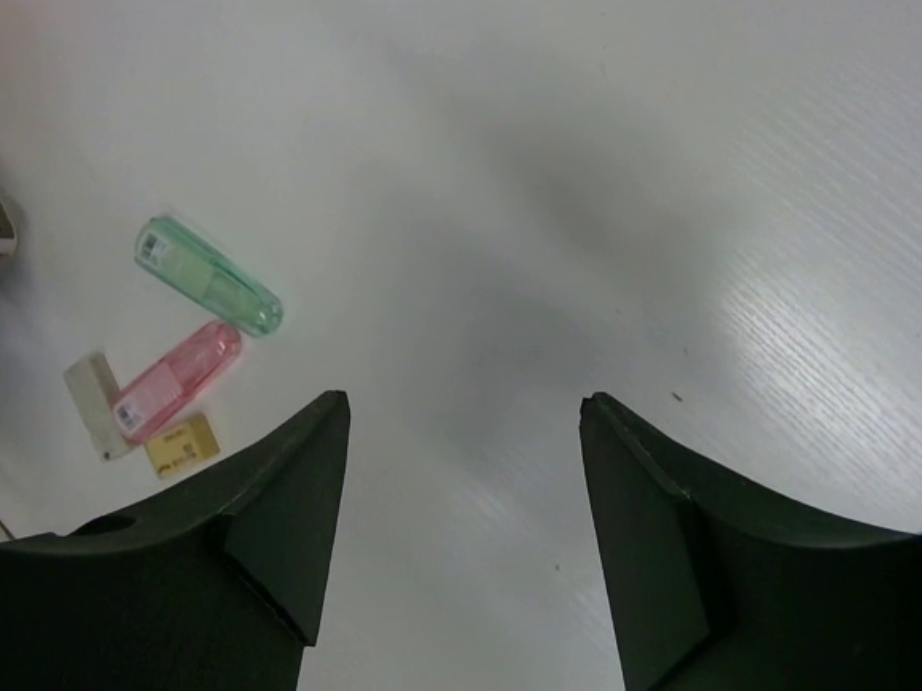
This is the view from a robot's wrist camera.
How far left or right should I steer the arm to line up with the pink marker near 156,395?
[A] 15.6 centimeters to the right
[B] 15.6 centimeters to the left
B
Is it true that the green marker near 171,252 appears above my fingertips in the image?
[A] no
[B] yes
B
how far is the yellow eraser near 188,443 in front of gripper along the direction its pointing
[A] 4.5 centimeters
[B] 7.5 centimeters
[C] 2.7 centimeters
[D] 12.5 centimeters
B
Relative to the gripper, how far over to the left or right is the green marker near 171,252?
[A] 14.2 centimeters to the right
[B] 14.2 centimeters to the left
B
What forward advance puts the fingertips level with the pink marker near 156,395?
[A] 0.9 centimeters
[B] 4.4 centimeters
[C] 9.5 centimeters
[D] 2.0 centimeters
C
